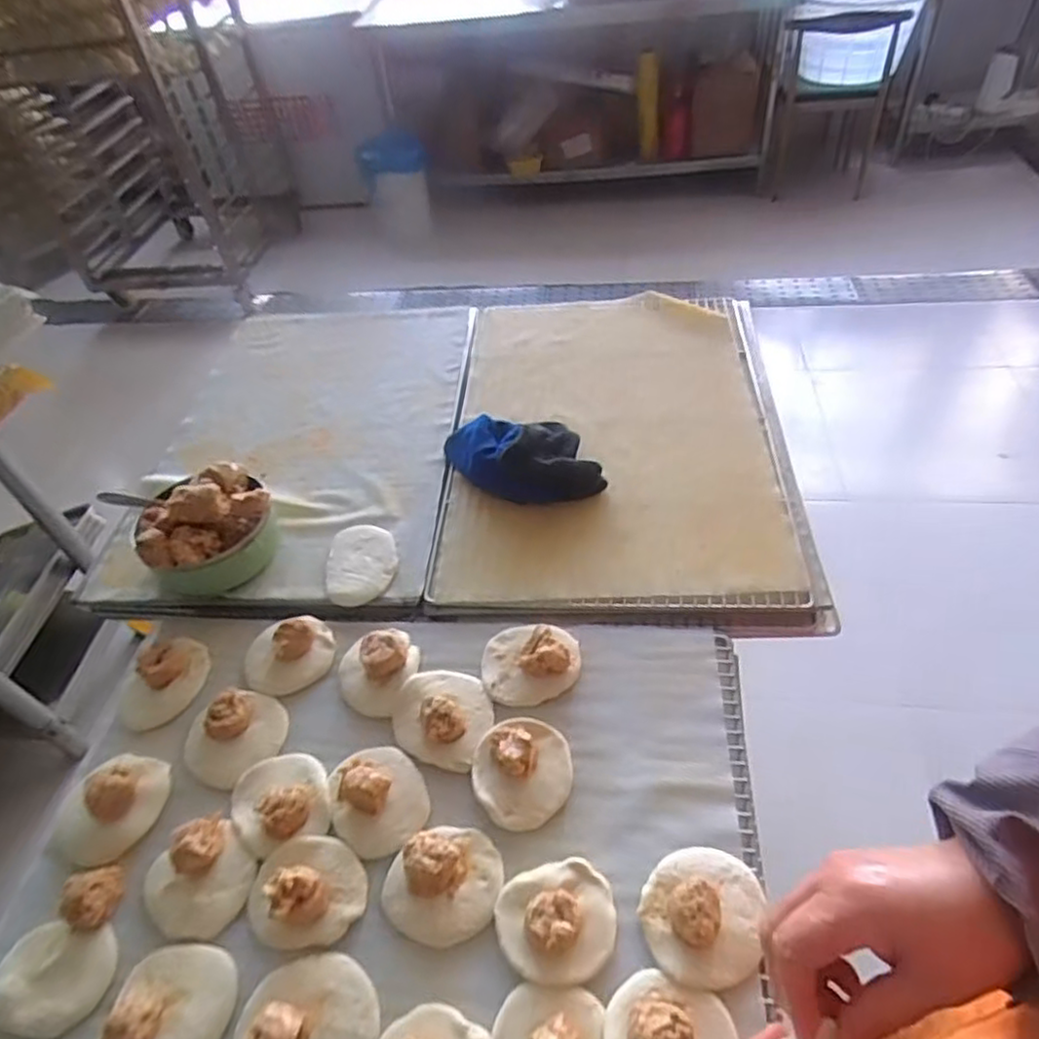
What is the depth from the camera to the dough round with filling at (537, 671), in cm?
64.9
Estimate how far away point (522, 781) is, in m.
0.560
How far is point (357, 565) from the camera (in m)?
0.756
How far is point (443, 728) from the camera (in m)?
0.610
